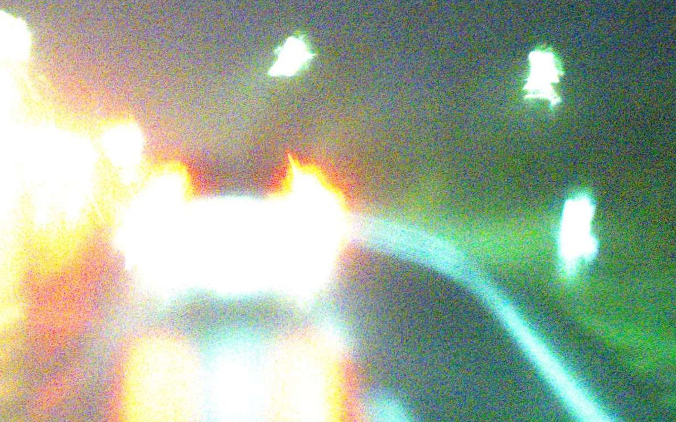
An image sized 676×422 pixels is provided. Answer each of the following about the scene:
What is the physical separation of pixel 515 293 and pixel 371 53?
40697 mm

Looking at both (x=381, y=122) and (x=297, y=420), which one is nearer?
(x=297, y=420)

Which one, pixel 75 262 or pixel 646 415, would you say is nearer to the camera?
pixel 646 415

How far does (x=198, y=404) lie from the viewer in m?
15.8

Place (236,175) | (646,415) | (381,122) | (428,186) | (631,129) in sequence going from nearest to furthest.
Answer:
(646,415) → (236,175) → (631,129) → (428,186) → (381,122)

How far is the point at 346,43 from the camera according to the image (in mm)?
60053

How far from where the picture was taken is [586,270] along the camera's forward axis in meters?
22.6

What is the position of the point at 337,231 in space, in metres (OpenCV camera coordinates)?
(0.00, 0.17, 15.85)

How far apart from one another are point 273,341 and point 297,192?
1.25 meters

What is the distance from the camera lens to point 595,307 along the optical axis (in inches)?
719

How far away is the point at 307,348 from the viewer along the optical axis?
15500 millimetres

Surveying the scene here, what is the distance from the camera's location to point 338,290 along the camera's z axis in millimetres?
15796

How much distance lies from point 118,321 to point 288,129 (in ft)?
6.86

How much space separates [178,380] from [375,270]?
1843 millimetres

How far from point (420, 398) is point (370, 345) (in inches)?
140

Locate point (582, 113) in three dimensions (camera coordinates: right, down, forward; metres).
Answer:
(5.46, -2.18, 42.80)

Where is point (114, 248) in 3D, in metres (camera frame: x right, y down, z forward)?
(-1.84, 0.31, 15.68)

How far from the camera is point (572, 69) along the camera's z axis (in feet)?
139

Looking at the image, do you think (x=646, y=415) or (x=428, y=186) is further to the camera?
(x=428, y=186)

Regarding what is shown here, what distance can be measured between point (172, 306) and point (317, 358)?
1.26m

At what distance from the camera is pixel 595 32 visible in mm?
42875

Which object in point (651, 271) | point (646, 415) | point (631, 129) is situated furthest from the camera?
point (631, 129)

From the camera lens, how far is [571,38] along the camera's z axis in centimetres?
4299
